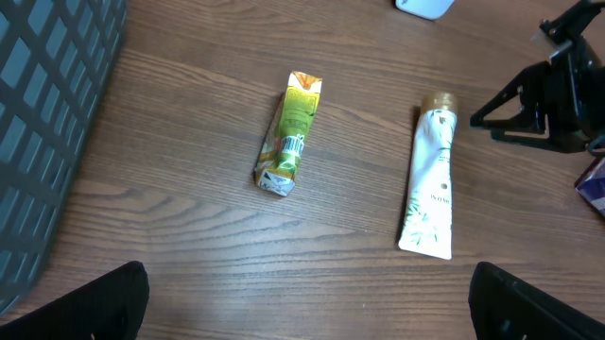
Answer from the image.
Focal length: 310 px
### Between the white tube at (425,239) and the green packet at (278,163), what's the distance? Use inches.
8.0

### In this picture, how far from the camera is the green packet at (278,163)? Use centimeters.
31.2

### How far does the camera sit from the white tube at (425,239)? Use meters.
0.370

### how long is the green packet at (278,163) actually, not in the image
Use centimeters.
13.9

